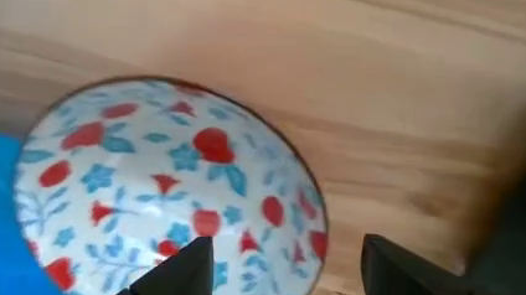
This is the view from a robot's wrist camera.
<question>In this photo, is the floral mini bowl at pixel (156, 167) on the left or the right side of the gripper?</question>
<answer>left</answer>
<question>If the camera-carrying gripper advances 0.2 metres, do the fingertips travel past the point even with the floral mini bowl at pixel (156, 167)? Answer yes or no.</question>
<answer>yes</answer>
